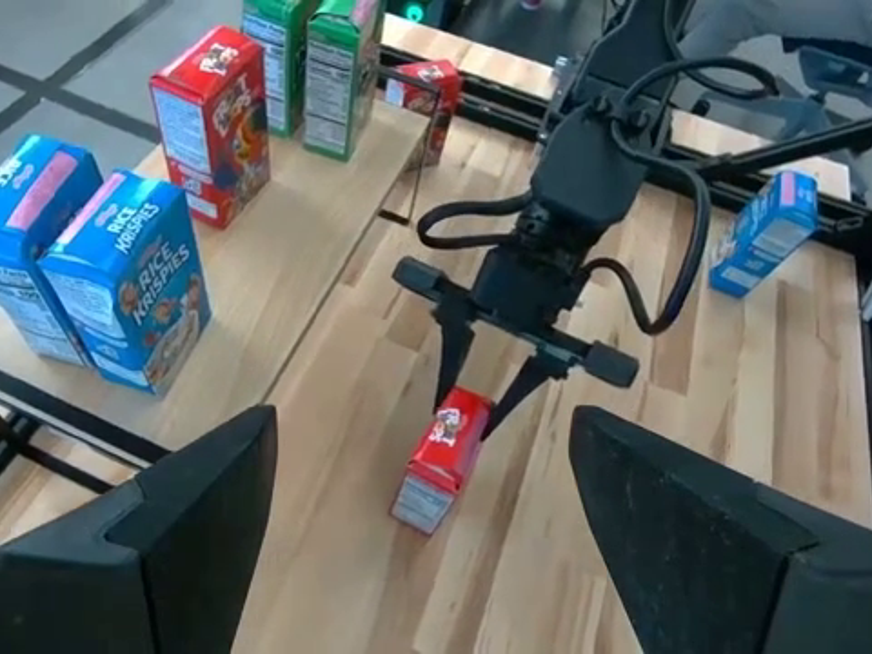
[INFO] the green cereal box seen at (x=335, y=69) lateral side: Left.
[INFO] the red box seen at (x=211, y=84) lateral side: Left.
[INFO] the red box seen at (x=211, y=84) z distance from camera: 36.6cm.
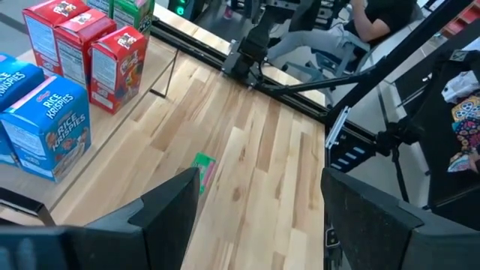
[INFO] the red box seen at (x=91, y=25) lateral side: Left.
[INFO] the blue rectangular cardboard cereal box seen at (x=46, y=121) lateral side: Left.
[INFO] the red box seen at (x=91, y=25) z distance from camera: 33.0cm.
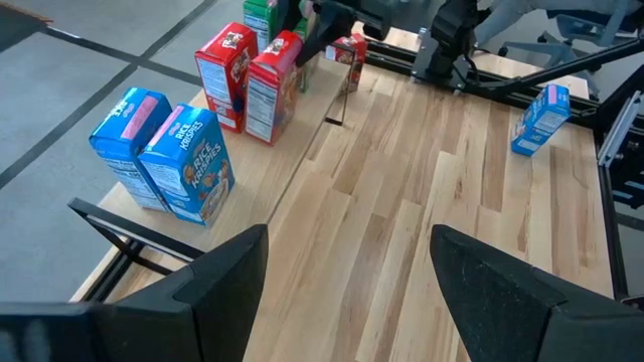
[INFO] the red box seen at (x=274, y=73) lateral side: Left.
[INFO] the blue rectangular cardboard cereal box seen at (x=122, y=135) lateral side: Left.
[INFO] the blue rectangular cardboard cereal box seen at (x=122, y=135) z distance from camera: 29.1cm.
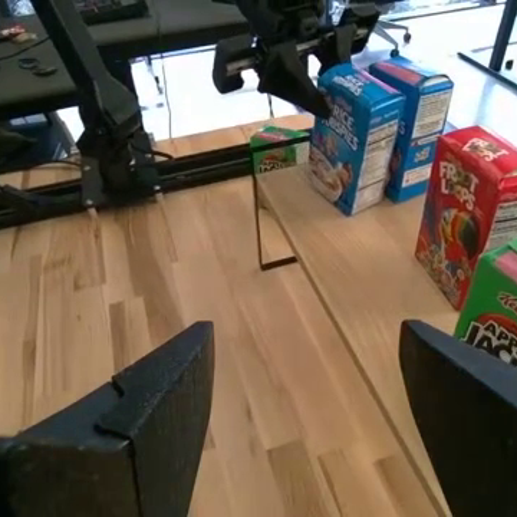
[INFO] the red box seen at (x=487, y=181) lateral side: Right.
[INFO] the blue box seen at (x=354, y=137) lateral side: Right.
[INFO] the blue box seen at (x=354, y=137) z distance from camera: 41.2cm.
